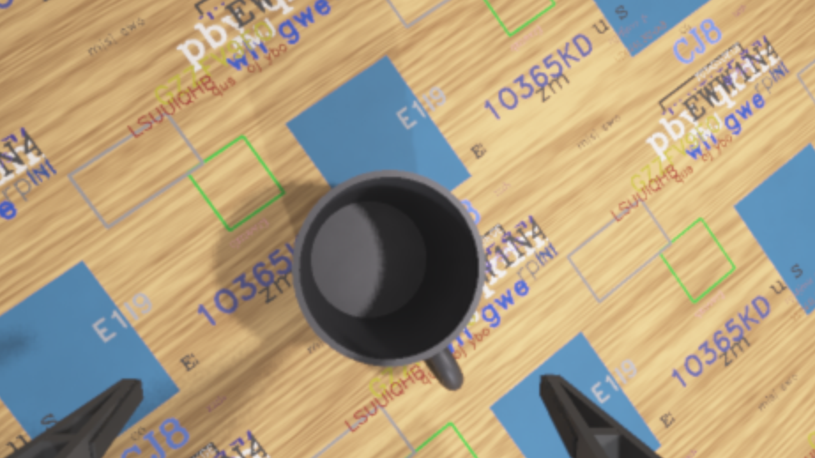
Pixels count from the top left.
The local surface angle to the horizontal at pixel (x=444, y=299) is 87°.
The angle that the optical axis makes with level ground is 79°.
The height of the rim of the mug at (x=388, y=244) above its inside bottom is 8 cm.
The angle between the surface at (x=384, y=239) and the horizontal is 0°.
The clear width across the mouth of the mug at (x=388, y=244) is 7 cm.
